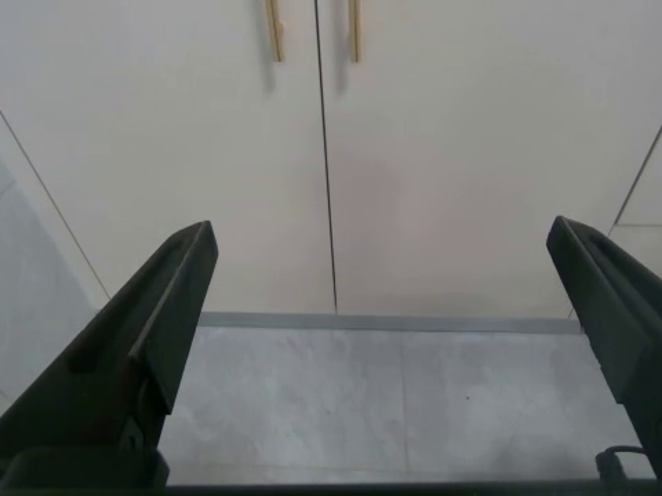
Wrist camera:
[INFO] camera-to-pixel [396, 223] distance: 0.628 m
[INFO] d(pixel [396, 223], pixel [331, 459]): 0.391 m
[INFO] pixel [352, 318] depth (from camera): 0.859 m
